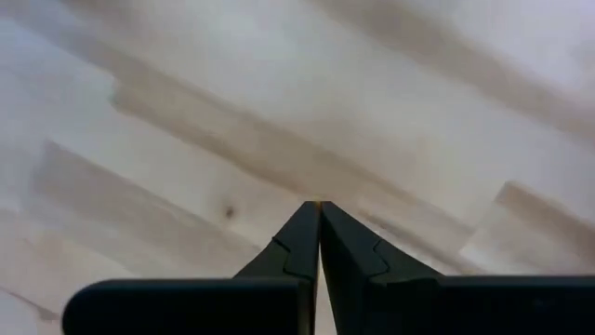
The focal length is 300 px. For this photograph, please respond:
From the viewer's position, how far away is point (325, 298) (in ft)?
0.520

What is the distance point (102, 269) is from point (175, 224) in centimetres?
4.9

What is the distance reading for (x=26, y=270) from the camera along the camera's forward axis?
160mm

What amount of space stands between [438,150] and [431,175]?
0.040 feet

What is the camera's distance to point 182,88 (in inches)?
5.47

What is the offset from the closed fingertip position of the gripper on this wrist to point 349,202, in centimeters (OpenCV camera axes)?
(1.5, 0.0, 3.8)

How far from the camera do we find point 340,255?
7.4 centimetres

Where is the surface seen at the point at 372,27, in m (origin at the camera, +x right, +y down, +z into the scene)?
(0.033, -0.060, 0.131)

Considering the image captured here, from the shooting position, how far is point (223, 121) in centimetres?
14.1

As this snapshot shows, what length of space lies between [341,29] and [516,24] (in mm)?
75

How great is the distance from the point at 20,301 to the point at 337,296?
0.186m

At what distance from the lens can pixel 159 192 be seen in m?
0.149

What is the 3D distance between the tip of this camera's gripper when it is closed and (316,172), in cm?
3.9

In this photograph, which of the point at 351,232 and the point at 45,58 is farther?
the point at 45,58

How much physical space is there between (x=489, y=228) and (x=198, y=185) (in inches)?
5.69

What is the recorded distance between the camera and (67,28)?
135mm

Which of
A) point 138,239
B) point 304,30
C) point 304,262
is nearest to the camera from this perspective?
point 304,262

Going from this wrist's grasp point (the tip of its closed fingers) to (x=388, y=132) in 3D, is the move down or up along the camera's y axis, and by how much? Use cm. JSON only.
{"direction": "up", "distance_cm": 3.3}

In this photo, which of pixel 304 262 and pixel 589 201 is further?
pixel 589 201

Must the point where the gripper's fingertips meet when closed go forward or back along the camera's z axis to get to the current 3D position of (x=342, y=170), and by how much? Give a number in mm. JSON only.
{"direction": "forward", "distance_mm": 35}

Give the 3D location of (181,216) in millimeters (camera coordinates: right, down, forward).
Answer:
(-57, 26, 152)

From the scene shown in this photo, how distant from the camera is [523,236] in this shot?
0.148 metres

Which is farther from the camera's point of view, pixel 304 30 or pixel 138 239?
pixel 138 239

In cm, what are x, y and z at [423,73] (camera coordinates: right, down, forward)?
(5.7, -4.1, 13.4)

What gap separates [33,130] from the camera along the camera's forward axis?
14.5 centimetres

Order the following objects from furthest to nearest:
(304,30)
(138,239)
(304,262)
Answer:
(138,239), (304,30), (304,262)

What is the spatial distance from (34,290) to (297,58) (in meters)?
0.186
